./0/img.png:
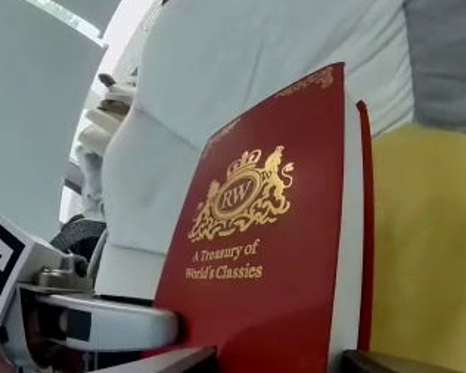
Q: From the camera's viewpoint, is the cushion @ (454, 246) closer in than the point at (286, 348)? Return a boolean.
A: False
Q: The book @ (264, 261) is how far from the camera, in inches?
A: 3.8
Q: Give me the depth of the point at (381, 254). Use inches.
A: 6.4
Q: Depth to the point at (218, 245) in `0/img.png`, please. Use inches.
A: 4.8
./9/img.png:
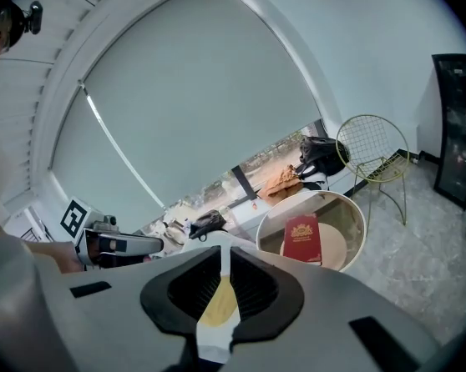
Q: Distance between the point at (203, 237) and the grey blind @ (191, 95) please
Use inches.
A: 43.7
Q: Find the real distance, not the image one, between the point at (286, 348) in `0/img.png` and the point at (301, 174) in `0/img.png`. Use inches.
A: 3.2
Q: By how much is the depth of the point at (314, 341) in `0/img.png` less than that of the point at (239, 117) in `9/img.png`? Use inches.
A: 34.6
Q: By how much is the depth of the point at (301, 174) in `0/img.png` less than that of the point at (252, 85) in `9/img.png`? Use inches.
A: 29.1
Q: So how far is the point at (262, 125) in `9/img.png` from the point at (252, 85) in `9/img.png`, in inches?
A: 13.1
